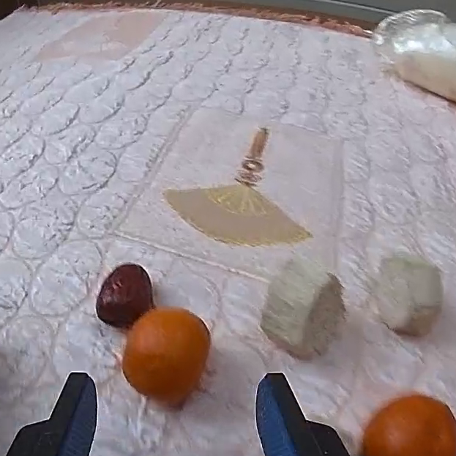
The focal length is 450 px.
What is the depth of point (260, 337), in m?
0.170
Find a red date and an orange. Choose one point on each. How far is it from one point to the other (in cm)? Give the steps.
Red date: at (124, 294), depth ≈ 17.0 cm
Orange: at (165, 356), depth ≈ 13.9 cm
Offset across the image ≈ 2.4 cm
Depth offset = 17.0 − 13.9 = 3.1 cm
Distance = √(offset across the image² + depth offset²) = √(2.4² + 3.1²) = 3.9 cm
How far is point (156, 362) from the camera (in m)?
0.139
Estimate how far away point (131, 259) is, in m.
0.202
